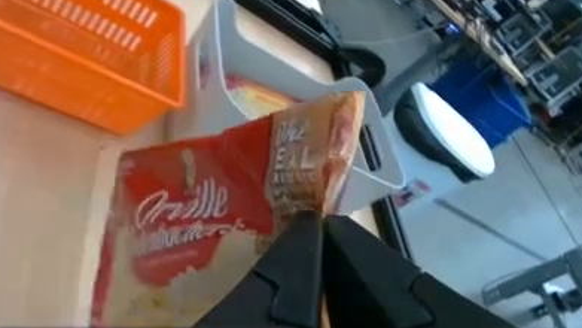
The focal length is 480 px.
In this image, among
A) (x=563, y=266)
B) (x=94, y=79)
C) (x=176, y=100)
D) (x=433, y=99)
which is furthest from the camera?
(x=563, y=266)

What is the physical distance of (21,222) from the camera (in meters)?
0.246

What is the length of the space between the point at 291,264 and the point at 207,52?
0.287 metres

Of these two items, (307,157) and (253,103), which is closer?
(307,157)

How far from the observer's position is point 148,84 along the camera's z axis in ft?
1.147

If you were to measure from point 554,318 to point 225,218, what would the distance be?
2.866 m

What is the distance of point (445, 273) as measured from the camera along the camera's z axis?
2449 millimetres

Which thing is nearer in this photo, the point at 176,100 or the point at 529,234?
the point at 176,100

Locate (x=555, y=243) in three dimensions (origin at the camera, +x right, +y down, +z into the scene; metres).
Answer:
(2.131, 0.641, 3.962)

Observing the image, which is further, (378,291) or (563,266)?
(563,266)

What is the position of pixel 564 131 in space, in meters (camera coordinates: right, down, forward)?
(2.901, -0.342, 5.179)

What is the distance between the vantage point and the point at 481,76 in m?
2.839

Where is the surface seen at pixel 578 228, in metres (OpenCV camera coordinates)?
(2.525, 0.569, 4.329)

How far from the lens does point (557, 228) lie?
166.60 inches

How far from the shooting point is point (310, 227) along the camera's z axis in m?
0.096

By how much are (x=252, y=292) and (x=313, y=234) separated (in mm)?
26

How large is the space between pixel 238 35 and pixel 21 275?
255mm

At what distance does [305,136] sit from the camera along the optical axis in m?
0.125

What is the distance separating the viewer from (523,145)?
5.068 metres

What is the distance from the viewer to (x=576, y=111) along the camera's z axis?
510.3cm

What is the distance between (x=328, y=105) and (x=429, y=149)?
63.26 inches

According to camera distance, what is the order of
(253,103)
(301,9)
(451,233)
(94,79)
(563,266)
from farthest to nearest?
1. (451,233)
2. (563,266)
3. (301,9)
4. (253,103)
5. (94,79)
